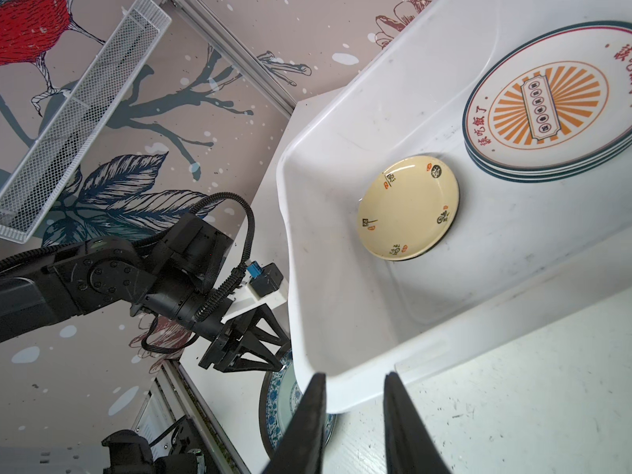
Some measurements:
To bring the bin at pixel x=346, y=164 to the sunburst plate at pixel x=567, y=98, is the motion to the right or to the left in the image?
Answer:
right
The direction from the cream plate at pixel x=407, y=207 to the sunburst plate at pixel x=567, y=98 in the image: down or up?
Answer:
up
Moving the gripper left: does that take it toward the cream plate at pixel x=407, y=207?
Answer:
nope
